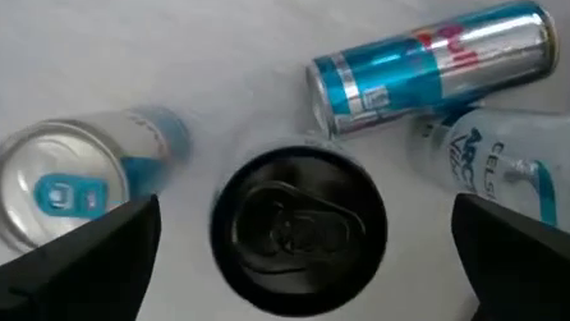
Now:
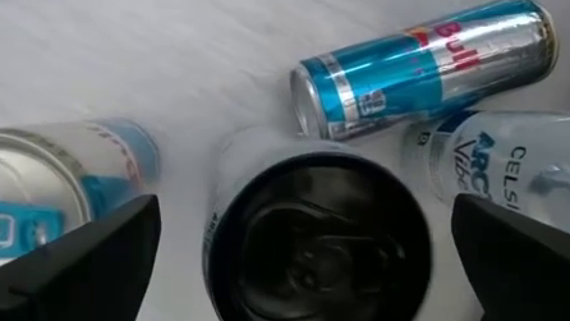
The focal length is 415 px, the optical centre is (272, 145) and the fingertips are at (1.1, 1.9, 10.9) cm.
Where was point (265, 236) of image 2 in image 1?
[254, 208]
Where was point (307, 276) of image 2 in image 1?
[287, 240]
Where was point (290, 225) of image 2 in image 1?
[274, 201]
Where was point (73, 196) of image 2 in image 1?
[114, 172]
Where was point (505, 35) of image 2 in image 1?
[505, 37]
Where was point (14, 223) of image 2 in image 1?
[71, 191]
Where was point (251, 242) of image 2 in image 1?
[243, 212]
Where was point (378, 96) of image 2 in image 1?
[382, 92]
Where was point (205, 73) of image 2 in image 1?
[233, 65]
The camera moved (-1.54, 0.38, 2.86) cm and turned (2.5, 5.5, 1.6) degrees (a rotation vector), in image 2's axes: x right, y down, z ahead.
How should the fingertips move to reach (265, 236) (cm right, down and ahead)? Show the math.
In image 1: (254, 208)
Lens distortion: small
Without the rotation = (254, 208) rotated by (-2.5, -5.5, -1.6) degrees = (216, 228)
Parallax in x = 216 - 265 = -49 px
Pixels from centre = 216 - 272 = -56 px
Depth = (focal length * move right - pixels from centre * move ahead) / parallax = (415 * (-1.54) - (-56) * 2.86) / (-49) = (-639.1 - (-160.16)) / (-49) = -478.94 / (-49) = 9.8 cm
Right of the camera = (x - centre x) * depth / focal length = (265 - 272) * 9.8 / 415 = -0.2 cm
Down from the camera = (y - centre y) * depth / focal length = (236 - 145) * 9.8 / 415 = 2.1 cm
From the fingertips = (right, down, depth) - fingertips = (-0.2, 2.1, 9.8) - (1.1, 1.9, 10.9) = (-1.3, 0.2, -1.1) cm
Between the fingers? yes
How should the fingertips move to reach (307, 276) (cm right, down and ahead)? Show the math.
In image 1: (287, 240)
Lens distortion: small
Without the rotation = (287, 240) rotated by (-2.5, -5.5, -1.6) degrees = (250, 259)
Parallax in x = 250 - 307 = -57 px
Pixels from centre = 250 - 272 = -22 px
Depth = (focal length * move right - pixels from centre * move ahead) / parallax = (415 * (-1.54) - (-22) * 2.86) / (-57) = (-639.1 - (-62.92)) / (-57) = -576.18 / (-57) = 10.1 cm
Right of the camera = (x - centre x) * depth / focal length = (307 - 272) * 10.1 / 415 = 0.9 cm
Down from the camera = (y - centre y) * depth / focal length = (276 - 145) * 10.1 / 415 = 3.2 cm
From the fingertips = (right, down, depth) - fingertips = (0.9, 3.2, 10.1) - (1.1, 1.9, 10.9) = (-0.2, 1.3, -0.8) cm
Between the fingers? yes
